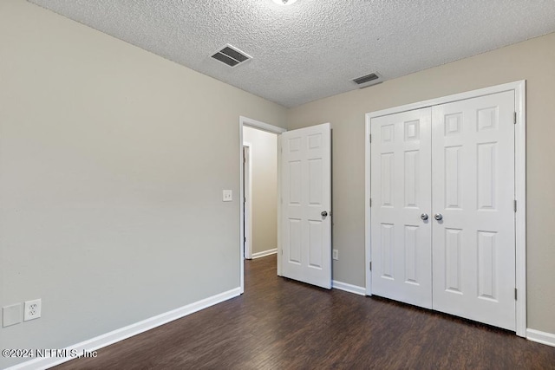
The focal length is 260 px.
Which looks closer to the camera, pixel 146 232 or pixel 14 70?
pixel 14 70

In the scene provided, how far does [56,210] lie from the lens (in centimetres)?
182

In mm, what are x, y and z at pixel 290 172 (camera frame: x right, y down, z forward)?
(175, -169, 3615)

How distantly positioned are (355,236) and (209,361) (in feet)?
6.63

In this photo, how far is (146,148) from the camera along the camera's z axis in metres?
2.30

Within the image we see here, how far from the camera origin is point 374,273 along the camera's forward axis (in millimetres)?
2967

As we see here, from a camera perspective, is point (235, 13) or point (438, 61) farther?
point (438, 61)

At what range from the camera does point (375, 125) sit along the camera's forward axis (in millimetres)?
2965

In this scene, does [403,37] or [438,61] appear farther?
[438,61]

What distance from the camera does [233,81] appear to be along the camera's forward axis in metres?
2.92

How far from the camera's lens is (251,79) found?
9.45ft

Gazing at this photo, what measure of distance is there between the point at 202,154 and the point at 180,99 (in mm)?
577

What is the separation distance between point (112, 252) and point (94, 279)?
0.72 feet

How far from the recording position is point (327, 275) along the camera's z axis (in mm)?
3217

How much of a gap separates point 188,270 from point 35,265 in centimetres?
116

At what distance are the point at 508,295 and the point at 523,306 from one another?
0.11 metres

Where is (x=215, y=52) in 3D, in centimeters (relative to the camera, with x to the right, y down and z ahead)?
(-55, -119, 232)

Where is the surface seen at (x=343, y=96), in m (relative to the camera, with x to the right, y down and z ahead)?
(0.83, -1.11, 3.25)

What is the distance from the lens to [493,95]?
228cm

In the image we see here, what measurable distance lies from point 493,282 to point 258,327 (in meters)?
2.09

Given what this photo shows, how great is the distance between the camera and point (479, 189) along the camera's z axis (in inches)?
91.8

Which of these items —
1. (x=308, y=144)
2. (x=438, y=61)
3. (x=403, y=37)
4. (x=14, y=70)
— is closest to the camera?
(x=14, y=70)

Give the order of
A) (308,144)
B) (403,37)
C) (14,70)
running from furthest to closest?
(308,144), (403,37), (14,70)
